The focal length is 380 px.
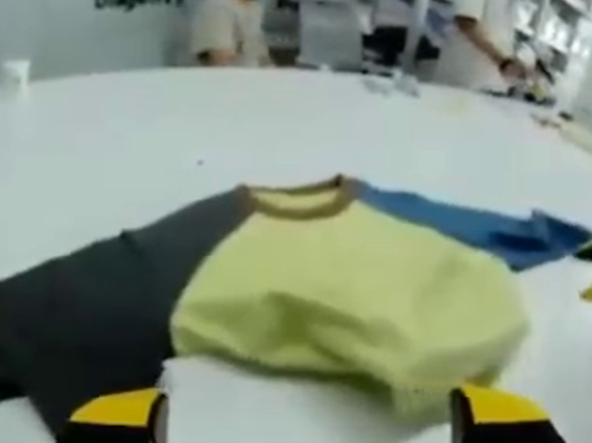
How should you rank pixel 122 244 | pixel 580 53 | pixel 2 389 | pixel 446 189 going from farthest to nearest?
pixel 580 53, pixel 446 189, pixel 122 244, pixel 2 389

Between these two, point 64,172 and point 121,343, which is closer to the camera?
point 121,343

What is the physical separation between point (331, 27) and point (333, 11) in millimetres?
116

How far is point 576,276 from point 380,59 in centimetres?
223.8

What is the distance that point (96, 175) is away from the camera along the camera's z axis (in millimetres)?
414

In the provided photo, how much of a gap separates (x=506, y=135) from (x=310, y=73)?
574 millimetres

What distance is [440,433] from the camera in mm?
207

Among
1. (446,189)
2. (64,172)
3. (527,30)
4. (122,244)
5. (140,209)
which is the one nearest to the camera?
(122,244)

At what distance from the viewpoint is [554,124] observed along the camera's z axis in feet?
3.903

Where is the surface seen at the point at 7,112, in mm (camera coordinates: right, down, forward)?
(-590, -226, 578)

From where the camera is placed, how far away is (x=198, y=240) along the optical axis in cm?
33.4

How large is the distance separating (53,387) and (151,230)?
181mm

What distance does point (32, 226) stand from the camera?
31.8cm

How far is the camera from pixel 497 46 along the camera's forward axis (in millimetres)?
1293

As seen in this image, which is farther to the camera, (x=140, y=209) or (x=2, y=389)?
(x=140, y=209)

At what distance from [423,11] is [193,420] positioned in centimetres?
265.5

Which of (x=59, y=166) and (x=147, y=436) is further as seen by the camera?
(x=59, y=166)

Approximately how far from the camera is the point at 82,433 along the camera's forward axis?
0.232 ft

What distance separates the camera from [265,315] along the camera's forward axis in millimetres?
252

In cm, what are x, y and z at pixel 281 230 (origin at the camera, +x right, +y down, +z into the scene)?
(-1.4, 0.9, 36.6)

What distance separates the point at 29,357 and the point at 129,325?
0.265 feet

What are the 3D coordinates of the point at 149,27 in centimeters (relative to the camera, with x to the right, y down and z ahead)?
(-98.9, -130.4, 214.5)

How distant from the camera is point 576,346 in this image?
0.905 ft
